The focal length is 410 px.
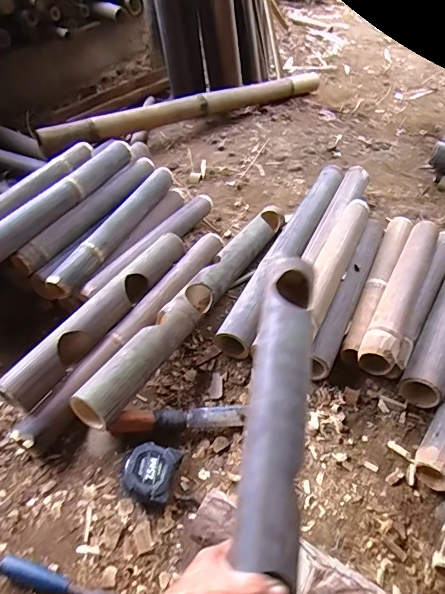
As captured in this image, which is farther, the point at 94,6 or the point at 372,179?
the point at 94,6

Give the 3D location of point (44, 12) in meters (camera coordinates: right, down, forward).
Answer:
(-0.654, -1.045, 1.498)

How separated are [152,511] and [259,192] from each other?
937 mm

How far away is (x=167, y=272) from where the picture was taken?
2.993 ft

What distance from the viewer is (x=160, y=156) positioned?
4.466 ft

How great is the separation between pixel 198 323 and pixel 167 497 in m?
0.357

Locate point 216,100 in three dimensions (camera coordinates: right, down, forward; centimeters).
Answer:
(-2.1, -71.2, 147.7)

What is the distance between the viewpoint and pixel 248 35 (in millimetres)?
1601

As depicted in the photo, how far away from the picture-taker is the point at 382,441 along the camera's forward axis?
699 millimetres

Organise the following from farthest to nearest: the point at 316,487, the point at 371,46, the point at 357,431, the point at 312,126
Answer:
the point at 371,46, the point at 312,126, the point at 357,431, the point at 316,487

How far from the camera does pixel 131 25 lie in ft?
5.907

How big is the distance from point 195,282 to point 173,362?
170 mm

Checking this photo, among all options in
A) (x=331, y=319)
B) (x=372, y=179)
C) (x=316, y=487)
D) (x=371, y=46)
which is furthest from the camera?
(x=371, y=46)

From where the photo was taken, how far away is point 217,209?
46.92 inches

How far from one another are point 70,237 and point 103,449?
49.8 centimetres

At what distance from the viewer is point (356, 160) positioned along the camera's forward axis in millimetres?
1378

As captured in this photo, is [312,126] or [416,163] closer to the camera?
[416,163]

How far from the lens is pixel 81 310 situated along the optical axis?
30.66 inches

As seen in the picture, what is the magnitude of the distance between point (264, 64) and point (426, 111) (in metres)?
0.691

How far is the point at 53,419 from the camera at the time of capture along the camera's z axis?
671 mm

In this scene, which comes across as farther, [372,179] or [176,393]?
[372,179]

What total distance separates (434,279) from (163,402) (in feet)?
2.104

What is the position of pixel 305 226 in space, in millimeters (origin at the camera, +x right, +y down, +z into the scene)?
(207, -175, 1015)
